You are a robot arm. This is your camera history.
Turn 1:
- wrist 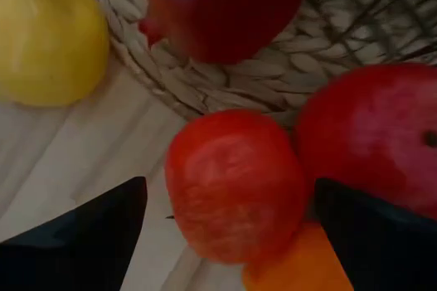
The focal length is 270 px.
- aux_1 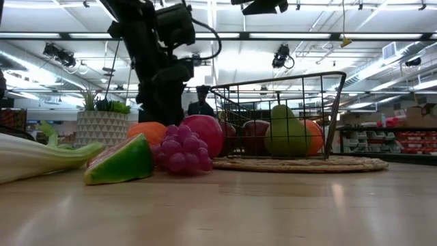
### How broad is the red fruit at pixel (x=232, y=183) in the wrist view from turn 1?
6.0 cm

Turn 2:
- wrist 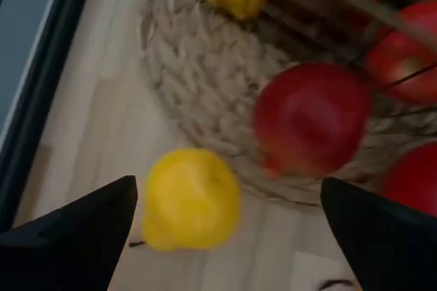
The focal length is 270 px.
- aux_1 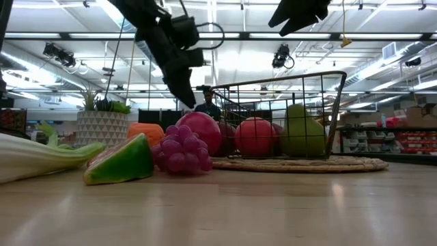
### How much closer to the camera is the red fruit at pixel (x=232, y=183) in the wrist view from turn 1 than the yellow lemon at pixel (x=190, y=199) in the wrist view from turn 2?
6.5 cm

